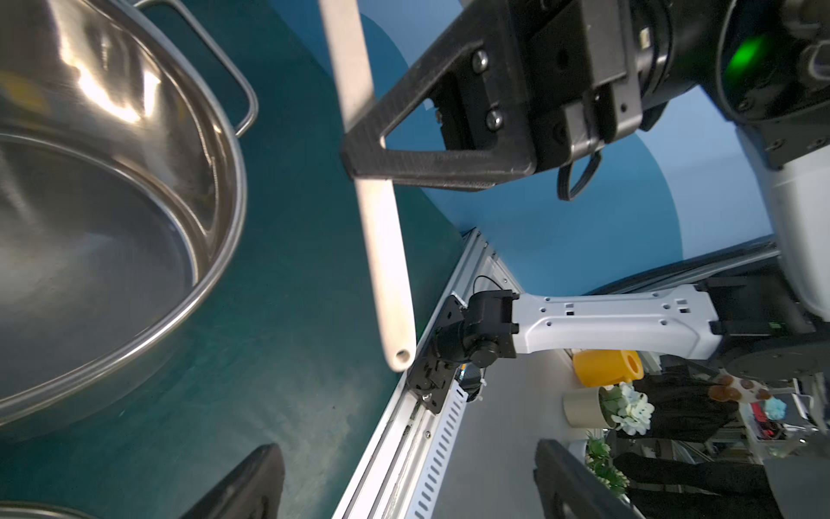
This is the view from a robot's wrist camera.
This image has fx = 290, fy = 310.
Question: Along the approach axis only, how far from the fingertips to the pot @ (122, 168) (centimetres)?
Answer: about 24cm

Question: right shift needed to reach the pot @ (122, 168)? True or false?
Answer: false

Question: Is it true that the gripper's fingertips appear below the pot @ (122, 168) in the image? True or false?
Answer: true

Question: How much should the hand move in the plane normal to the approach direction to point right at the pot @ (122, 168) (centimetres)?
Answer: 29cm to the left / 4cm up

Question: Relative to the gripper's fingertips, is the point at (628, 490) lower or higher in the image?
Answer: lower

